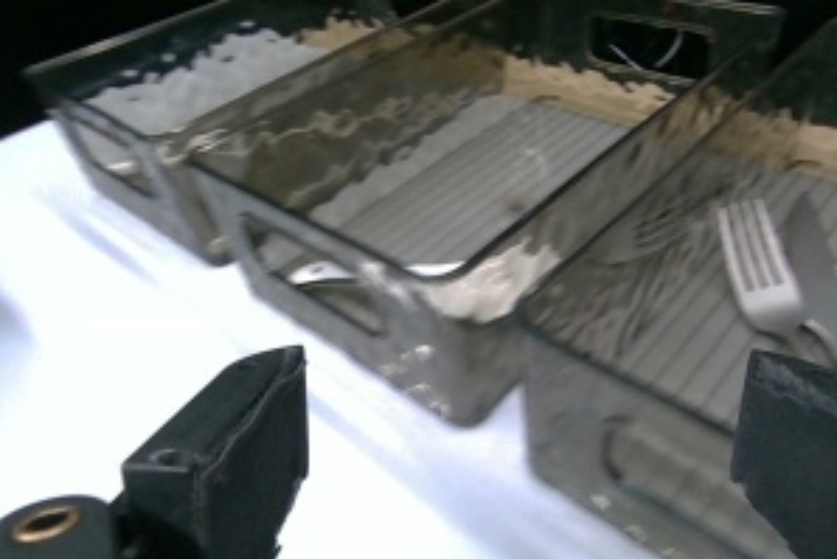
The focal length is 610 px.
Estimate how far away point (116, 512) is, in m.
0.063
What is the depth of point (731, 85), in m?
0.284
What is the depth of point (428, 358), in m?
0.216
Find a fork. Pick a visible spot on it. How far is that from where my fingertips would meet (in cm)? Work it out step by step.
Where the fingertips would meet: at (508, 372), depth ≈ 11.2 cm
Fork: at (765, 287), depth ≈ 25.8 cm
Forward = object depth - fingertip depth = 25.8 - 11.2 = 14.6 cm
Right of the fingertips ≈ 12.1 cm
Down from the fingertips ≈ -2.7 cm
Total distance = √(forward² + right² + down²) = √(14.6² + 12.1² + (-2.7)²) = 19.2 cm
